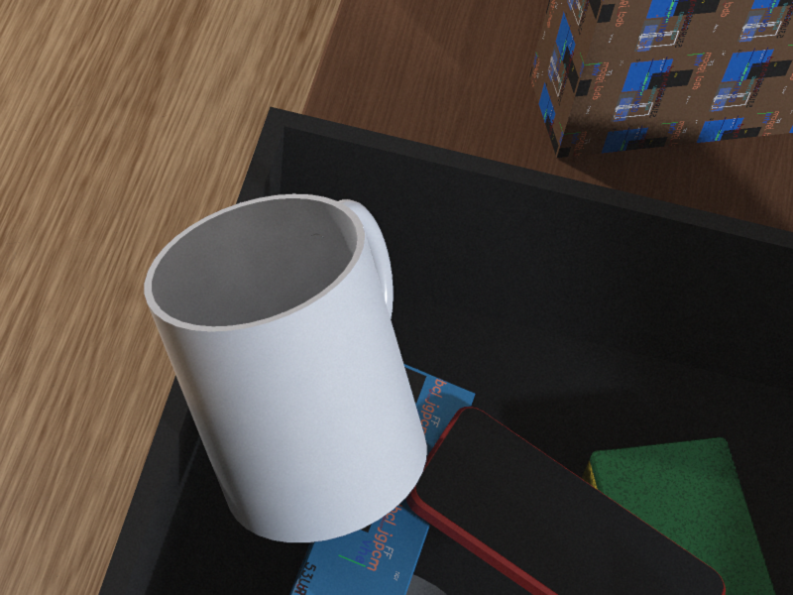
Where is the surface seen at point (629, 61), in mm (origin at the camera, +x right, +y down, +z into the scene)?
(125, -126, 867)

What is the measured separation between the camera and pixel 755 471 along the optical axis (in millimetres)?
826

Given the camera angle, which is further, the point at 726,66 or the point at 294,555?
the point at 726,66

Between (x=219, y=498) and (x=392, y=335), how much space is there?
0.177 m

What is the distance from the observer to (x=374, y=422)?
64.5 centimetres

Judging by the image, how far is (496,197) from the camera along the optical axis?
2.547 feet

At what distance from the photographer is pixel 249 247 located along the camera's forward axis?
2.233 feet

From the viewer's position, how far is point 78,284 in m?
1.664

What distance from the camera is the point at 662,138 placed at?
93.3cm

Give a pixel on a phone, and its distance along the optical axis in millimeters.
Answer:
(545, 519), 704 millimeters

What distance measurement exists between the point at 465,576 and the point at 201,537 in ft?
0.419

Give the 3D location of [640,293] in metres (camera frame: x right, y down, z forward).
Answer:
(0.123, -0.002, 0.813)

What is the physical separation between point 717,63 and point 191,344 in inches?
15.71

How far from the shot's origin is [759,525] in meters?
0.809

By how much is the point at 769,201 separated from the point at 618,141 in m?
0.094

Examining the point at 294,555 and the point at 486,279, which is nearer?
the point at 294,555

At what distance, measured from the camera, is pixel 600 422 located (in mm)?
832

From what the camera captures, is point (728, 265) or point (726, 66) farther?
point (726, 66)
